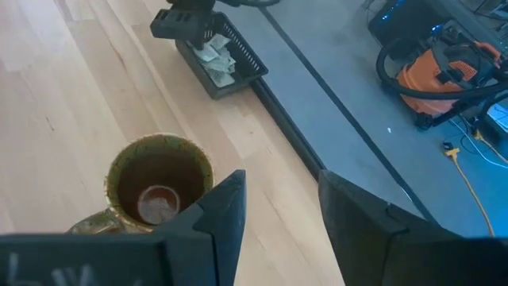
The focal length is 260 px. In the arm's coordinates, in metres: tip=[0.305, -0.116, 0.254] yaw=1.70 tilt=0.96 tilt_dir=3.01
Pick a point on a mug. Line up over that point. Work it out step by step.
Mug: pixel (158, 179)
Spot straight below the gripper: (188, 260)
Error right in the picture ≈ -0.054 m
Error up in the picture ≈ 0.087 m
Picture right, in the arm's axes = (cos(yaw), sin(yaw)) = (cos(1.70), sin(1.70)) = (-0.129, 0.992)
Picture up, in the arm's axes = (-sin(yaw), cos(yaw)) = (-0.992, -0.129)
Move = error right * picture right + error up * picture up = -0.054 * (-0.129, 0.992) + 0.087 * (-0.992, -0.129) = (-0.079, -0.065) m
New position = tip + move = (0.305, -0.116) + (-0.079, -0.065) = (0.226, -0.181) m
Length of the move = sqrt((-0.079)^2 + (-0.065)^2) = 0.102 m
Already lined up (within 0.02 m)? 0.102 >= 0.02, so no
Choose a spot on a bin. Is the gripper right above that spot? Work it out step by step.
Bin: pixel (222, 56)
Spot straight below the gripper: (188, 260)
Error right in the picture ≈ 0.009 m
Error up in the picture ≈ 0.319 m
Picture right, in the arm's axes = (cos(yaw), sin(yaw)) = (cos(1.70), sin(1.70)) = (-0.129, 0.992)
Picture up, in the arm's axes = (-sin(yaw), cos(yaw)) = (-0.992, -0.129)
Move = error right * picture right + error up * picture up = 0.009 * (-0.129, 0.992) + 0.319 * (-0.992, -0.129) = (-0.318, -0.032) m
New position = tip + move = (0.305, -0.116) + (-0.318, -0.032) = (-0.013, -0.148) m
Length of the move = sqrt((-0.318)^2 + (-0.032)^2) = 0.320 m
Lined up (within 0.02 m)? 0.320 >= 0.02, so no
